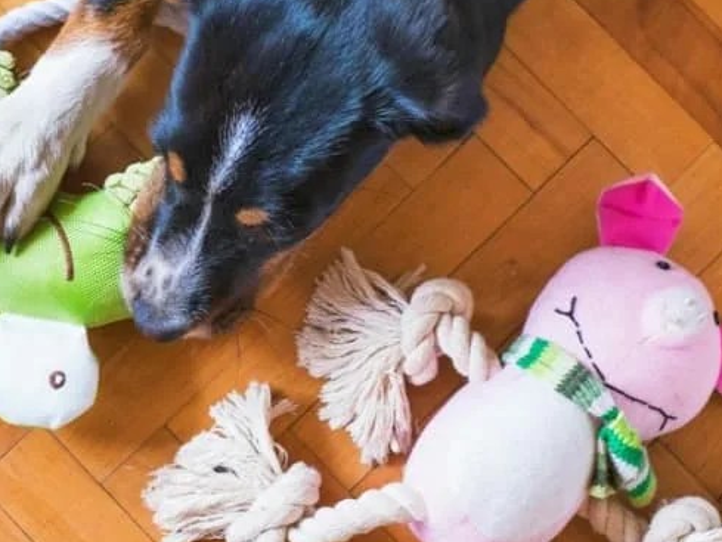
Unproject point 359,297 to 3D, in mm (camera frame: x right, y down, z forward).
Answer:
(-3, 35, 2151)

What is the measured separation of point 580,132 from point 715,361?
0.38 meters

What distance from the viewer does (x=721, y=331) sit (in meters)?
2.22

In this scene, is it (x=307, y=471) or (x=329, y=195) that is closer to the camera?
(x=329, y=195)

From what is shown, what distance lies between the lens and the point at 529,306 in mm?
2243

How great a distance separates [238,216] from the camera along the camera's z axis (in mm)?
1755

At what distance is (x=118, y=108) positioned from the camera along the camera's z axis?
84.4 inches

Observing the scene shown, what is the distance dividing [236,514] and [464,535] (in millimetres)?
295

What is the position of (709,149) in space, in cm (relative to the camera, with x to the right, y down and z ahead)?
(49, -17, 231)

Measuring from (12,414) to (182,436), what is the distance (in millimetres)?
247

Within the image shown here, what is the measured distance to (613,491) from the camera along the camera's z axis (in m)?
2.12

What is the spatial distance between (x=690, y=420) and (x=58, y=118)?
3.07 ft

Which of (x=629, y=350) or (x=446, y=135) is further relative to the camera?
(x=629, y=350)

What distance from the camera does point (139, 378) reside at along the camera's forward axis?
2.14m

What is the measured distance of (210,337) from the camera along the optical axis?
6.64 ft

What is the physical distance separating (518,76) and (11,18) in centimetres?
71

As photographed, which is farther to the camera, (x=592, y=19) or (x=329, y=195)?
(x=592, y=19)

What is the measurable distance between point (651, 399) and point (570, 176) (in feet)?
1.19

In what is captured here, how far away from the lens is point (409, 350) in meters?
2.11

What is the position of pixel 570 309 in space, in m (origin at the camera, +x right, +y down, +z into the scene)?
(0.27, 0.05, 2.10)

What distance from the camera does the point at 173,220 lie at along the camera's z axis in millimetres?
1808
